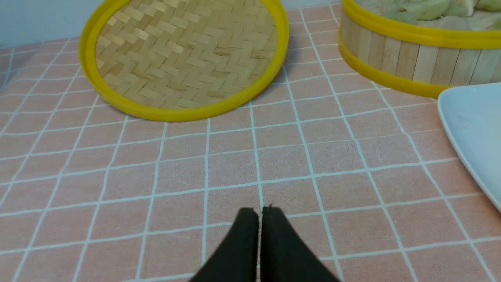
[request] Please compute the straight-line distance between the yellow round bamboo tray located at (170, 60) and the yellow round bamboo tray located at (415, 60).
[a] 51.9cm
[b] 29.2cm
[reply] b
